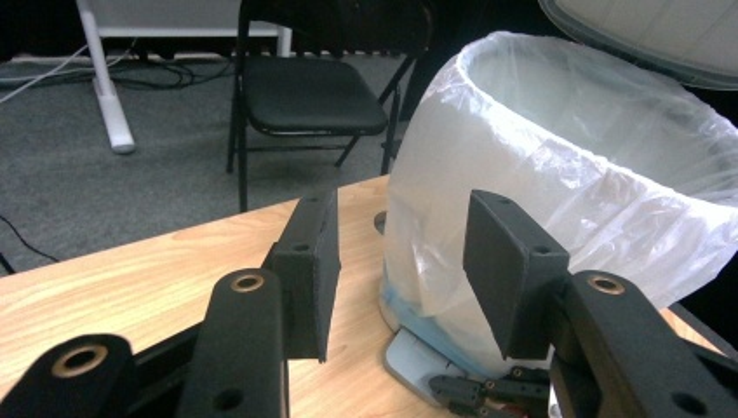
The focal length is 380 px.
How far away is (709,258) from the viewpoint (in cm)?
17.9

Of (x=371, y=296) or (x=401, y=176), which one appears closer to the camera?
(x=401, y=176)

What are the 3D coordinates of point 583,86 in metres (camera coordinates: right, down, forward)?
(0.188, -0.108, 0.329)

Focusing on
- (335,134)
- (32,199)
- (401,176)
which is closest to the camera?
(401,176)

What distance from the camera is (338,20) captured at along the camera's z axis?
0.783 meters

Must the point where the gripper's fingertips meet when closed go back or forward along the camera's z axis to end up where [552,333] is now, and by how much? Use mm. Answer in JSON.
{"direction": "back", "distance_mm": 39}

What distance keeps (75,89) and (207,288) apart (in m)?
1.649

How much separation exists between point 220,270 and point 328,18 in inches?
24.19

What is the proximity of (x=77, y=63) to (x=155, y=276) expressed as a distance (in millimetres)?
1764

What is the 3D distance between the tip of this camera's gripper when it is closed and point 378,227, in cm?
34.5

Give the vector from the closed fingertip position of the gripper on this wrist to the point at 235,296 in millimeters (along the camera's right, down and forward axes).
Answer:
(-33, 8, -47)

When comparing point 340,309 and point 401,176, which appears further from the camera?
point 340,309

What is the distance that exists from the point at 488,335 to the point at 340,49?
74.2cm

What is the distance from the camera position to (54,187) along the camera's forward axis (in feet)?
3.743

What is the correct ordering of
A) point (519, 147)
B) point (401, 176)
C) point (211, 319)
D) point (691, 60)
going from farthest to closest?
point (691, 60) → point (401, 176) → point (519, 147) → point (211, 319)

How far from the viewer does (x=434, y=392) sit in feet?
0.960

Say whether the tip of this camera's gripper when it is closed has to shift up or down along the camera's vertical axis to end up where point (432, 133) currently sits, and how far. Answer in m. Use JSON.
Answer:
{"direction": "up", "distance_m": 0.052}

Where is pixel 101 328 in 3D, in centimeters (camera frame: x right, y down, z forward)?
(-21.6, 9.6, 30.3)

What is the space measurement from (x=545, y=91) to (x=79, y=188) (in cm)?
133.7

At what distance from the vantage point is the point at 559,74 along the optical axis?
1.090 feet

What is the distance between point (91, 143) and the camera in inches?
51.65

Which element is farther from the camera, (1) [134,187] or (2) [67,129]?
(2) [67,129]

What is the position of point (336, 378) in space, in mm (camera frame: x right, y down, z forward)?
(-27, 142, 316)

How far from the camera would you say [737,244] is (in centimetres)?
17.5

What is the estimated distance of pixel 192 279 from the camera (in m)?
0.352

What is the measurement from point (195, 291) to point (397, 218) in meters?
0.203

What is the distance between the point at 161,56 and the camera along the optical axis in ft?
5.863
